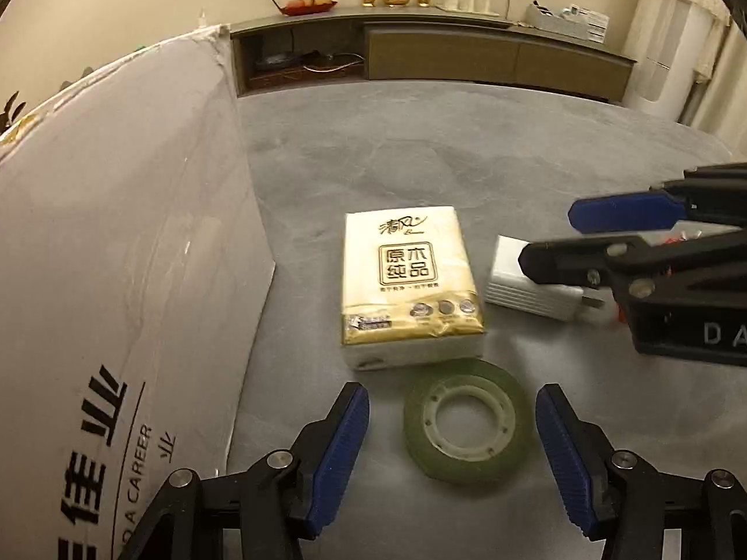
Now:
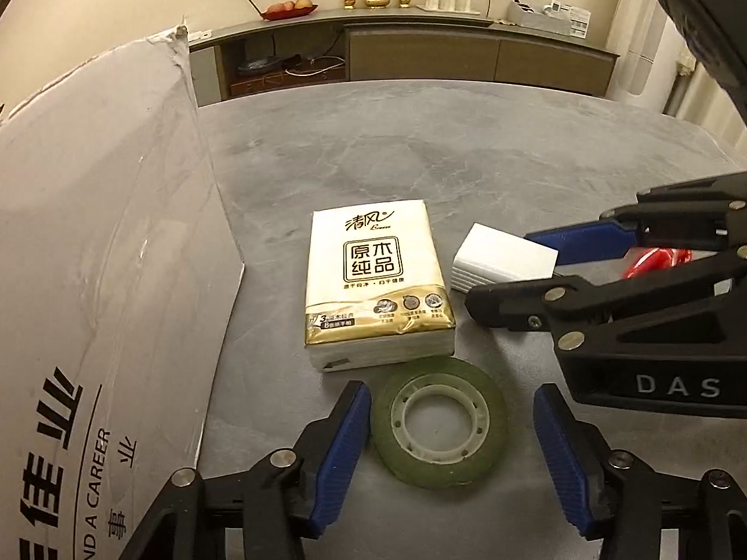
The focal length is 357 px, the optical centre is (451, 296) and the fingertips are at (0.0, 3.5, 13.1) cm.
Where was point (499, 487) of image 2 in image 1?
[522, 484]
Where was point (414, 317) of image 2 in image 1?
[448, 321]
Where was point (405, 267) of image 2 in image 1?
[439, 272]
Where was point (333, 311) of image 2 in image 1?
[370, 312]
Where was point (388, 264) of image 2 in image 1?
[422, 268]
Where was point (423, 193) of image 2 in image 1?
[450, 198]
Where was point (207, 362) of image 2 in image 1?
[239, 359]
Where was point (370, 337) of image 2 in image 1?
[407, 339]
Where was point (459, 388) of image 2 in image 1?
[486, 389]
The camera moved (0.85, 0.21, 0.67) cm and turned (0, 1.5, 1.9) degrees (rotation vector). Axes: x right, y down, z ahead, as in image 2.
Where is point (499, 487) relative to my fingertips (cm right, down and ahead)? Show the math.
Same point in image 1: (522, 484)
Lens distortion: too large to triangulate
Depth by eye ≈ 11.2 cm
Right of the camera ≈ 1.7 cm
Down from the camera ≈ 6.7 cm
From the fingertips = (right, down, depth) - fingertips = (1.7, 6.7, 11.2) - (0.0, 3.5, 13.1) = (1.7, 3.2, -1.9) cm
Would the fingertips close on that exact spot? no
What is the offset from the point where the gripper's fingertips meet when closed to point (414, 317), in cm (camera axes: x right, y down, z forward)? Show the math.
Same point in image 1: (448, 321)
Lens distortion: small
Corrected for the turn = (448, 321) rotated by (0, -1.5, -1.9) degrees = (439, 321)
Disparity in x = 439 - 414 = 25 px
Pixels from centre = 439 - 451 = -12 px
Depth = (focal length · move right - pixels from centre · move ahead) / disparity = (357 · 0.85 - (-12) · 0.67) / 25 = (303.45 - (-8.04)) / 25 = 311.49 / 25 = 12.5 cm
Right of the camera = (x - centre x) · depth / focal length = (414 - 451) · 12.5 / 357 = -1.3 cm
Down from the camera = (y - centre y) · depth / focal length = (317 - 296) · 12.5 / 357 = 0.7 cm
From the fingertips = (right, down, depth) - fingertips = (-1.3, 0.7, 12.5) - (0.0, 3.5, 13.1) = (-1.3, -2.8, -0.6) cm
Would the fingertips close on that exact spot? no
